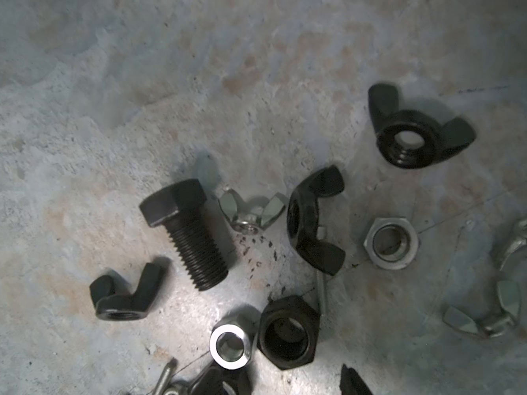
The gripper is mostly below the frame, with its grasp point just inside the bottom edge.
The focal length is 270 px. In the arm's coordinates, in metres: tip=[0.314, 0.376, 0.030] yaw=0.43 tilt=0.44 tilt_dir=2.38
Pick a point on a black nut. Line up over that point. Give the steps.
Black nut: at (290, 321)
Going straight down, the gripper lands at: (278, 365)
Error right in the image ≈ 0.005 m
Error up in the image ≈ 0.015 m
Image right, in the arm's axes = (cos(yaw), sin(yaw)) = (cos(0.43), sin(0.43)) = (0.909, 0.417)
Image up, in the arm's axes = (-sin(yaw), cos(yaw)) = (-0.417, 0.909)
Move = error right × image right + error up × image up = 0.005 × (0.909, 0.417) + 0.015 × (-0.417, 0.909) = (-0.002, 0.016) m
Goal = tip + move = (0.314, 0.376) + (-0.002, 0.016) = (0.312, 0.392) m
Distance to move = √((-0.002)² + 0.016²) = 0.016 m
Already lined up (within 0.02 m)? 0.016 < 0.02, so yes
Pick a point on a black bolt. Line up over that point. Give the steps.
Black bolt: at (169, 208)
Going straight down, the gripper lands at: (278, 365)
Error right in the image ≈ -0.038 m
Error up in the image ≈ 0.058 m
Image right, in the arm's axes = (cos(yaw), sin(yaw)) = (cos(0.43), sin(0.43)) = (0.909, 0.417)
Image up, in the arm's axes = (-sin(yaw), cos(yaw)) = (-0.417, 0.909)
Move = error right × image right + error up × image up = -0.038 × (0.909, 0.417) + 0.058 × (-0.417, 0.909) = (-0.059, 0.037) m
Goal = tip + move = (0.314, 0.376) + (-0.059, 0.037) = (0.255, 0.413) m
Distance to move = √((-0.059)² + 0.037²) = 0.070 m
Already lined up (within 0.02 m)? 0.070 ≥ 0.02, so no
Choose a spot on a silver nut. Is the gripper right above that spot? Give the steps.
Silver nut: at (390, 244)
Going straight down, the gripper lands at: (278, 365)
Error right in the image ≈ 0.043 m
Error up in the image ≈ 0.046 m
Image right, in the arm's axes = (cos(yaw), sin(yaw)) = (cos(0.43), sin(0.43)) = (0.909, 0.417)
Image up, in the arm's axes = (-sin(yaw), cos(yaw)) = (-0.417, 0.909)
Move = error right × image right + error up × image up = 0.043 × (0.909, 0.417) + 0.046 × (-0.417, 0.909) = (0.020, 0.060) m
Goal = tip + move = (0.314, 0.376) + (0.020, 0.060) = (0.334, 0.436) m
Distance to move = √(0.020² + 0.060²) = 0.063 m
Lined up (within 0.02 m)? 0.063 ≥ 0.02, so no
